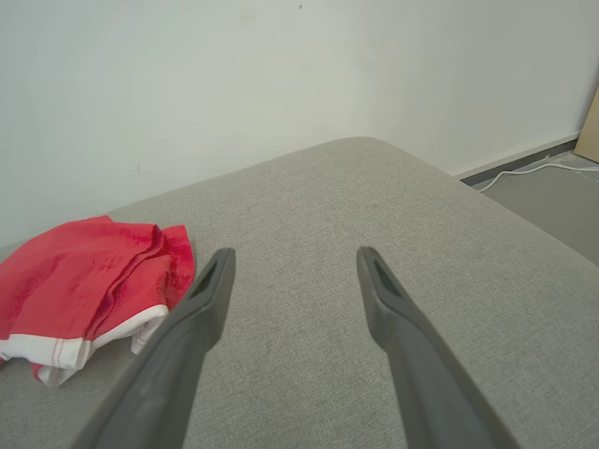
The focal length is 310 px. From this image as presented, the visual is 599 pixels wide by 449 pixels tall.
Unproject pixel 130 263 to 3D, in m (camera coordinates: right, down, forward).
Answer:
(-0.136, 0.031, 0.247)

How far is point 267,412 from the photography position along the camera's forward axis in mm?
207

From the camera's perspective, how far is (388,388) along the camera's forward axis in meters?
0.209

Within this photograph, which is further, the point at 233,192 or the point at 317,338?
the point at 233,192

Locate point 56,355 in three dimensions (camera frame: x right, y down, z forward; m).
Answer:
(-0.157, 0.084, 0.194)

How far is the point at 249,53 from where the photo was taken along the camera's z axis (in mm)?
543

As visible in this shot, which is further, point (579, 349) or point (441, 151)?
point (441, 151)

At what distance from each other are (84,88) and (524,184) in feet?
3.669

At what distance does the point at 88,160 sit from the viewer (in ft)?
1.805

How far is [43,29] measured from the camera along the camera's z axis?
43.7 cm

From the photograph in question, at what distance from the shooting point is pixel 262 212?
0.367 m

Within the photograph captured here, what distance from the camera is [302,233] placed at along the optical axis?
327 mm

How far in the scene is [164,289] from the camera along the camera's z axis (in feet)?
0.792

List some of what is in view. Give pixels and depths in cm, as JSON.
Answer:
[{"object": "garment", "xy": [51, 281], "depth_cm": 22.8}]

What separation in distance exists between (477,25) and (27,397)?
0.932 m

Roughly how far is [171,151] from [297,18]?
33.5 centimetres

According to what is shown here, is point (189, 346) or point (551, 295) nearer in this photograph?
point (189, 346)

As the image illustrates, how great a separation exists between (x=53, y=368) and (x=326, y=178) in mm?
335
